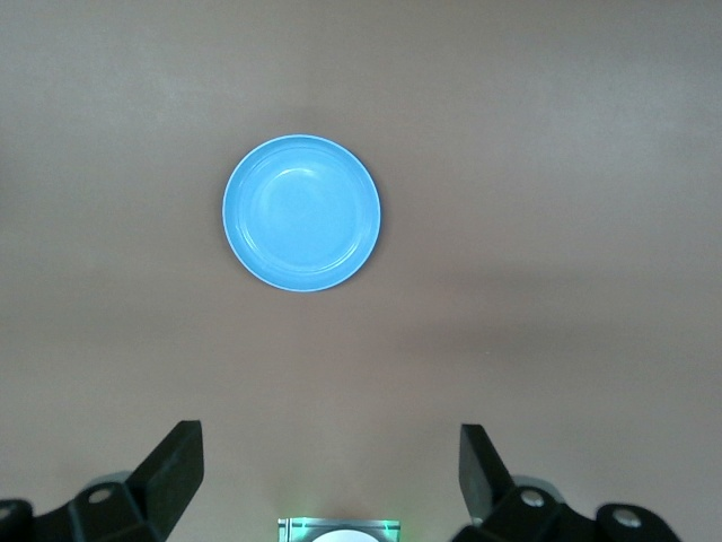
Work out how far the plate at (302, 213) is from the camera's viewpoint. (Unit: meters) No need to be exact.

About 0.57m.

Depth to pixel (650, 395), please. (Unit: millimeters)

Maybe 660mm.

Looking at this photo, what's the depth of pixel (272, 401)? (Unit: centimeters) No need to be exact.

Roughly 64cm.

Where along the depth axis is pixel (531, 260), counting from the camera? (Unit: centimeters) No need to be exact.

Roughly 60cm from the viewpoint.

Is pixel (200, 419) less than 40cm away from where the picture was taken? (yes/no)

No.

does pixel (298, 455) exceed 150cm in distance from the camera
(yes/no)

No.

